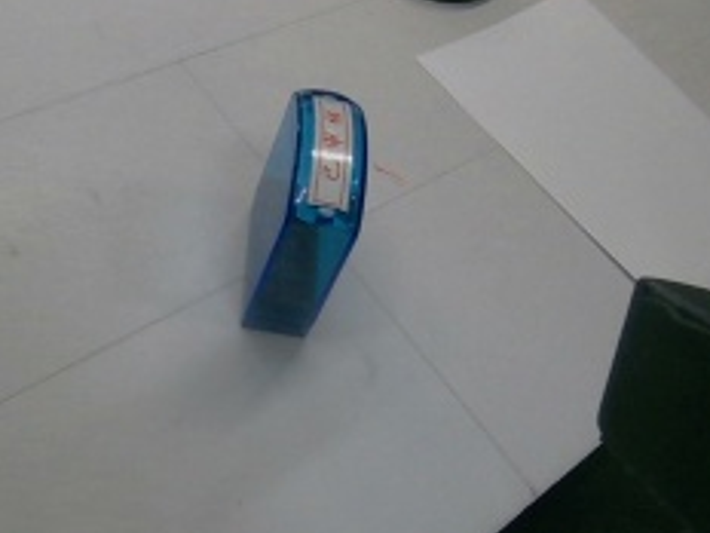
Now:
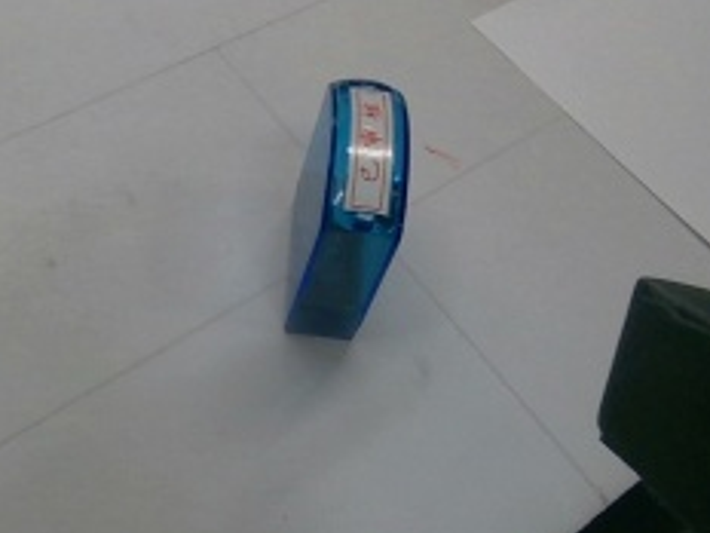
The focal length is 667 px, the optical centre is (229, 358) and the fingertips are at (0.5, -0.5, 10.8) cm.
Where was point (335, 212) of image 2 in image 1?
[298, 208]
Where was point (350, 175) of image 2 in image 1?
[313, 174]
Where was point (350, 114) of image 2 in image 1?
[314, 120]
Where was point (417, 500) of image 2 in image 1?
[365, 490]
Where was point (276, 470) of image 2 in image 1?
[232, 458]
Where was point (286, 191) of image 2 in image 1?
[244, 198]
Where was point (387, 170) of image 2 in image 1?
[347, 172]
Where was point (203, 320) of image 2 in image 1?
[163, 313]
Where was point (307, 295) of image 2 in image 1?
[265, 291]
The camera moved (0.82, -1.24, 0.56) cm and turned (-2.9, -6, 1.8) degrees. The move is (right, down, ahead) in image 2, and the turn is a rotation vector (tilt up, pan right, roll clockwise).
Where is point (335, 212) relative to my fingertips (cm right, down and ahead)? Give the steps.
Same point in image 1: (298, 208)
Lens distortion: small
With the camera's turn undone = (298, 208) rotated by (2.9, 6, -1.8) degrees = (366, 166)
Disparity in y = 166 - 212 = -46 px
Pixels from centre = 166 - 358 = -192 px
Depth = (focal length × move down - pixels from centre × move ahead) / disparity = (667 × (-1.24) - (-192) × 0.56) / (-46) = (-827.08 - (-107.52)) / (-46) = -719.56 / (-46) = 15.6 cm
Right of the camera = (x - centre x) × depth / focal length = (335 - 229) × 15.6 / 667 = 2.5 cm
Down from the camera = (y - centre y) × depth / focal length = (212 - 358) × 15.6 / 667 = -3.4 cm
From the fingertips = (right, down, depth) - fingertips = (2.5, -3.4, 15.6) - (0.5, -0.5, 10.8) = (2.0, -2.9, 4.8) cm
Between the fingers? no
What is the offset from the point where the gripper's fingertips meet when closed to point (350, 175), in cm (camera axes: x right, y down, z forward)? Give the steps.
Same point in image 1: (313, 174)
Lens distortion: small
With the camera's turn undone = (313, 174) rotated by (2.9, 6, -1.8) degrees = (380, 129)
Disparity in y = 129 - 175 = -46 px
Pixels from centre = 129 - 358 = -229 px
Depth = (focal length × move down - pixels from centre × move ahead) / disparity = (667 × (-1.24) - (-229) × 0.56) / (-46) = (-827.08 - (-128.24)) / (-46) = -698.84 / (-46) = 15.2 cm
Right of the camera = (x - centre x) × depth / focal length = (350 - 229) × 15.2 / 667 = 2.8 cm
Down from the camera = (y - centre y) × depth / focal length = (175 - 358) × 15.2 / 667 = -4.2 cm
From the fingertips = (right, down, depth) - fingertips = (2.8, -4.2, 15.2) - (0.5, -0.5, 10.8) = (2.3, -3.7, 4.4) cm
Between the fingers? no
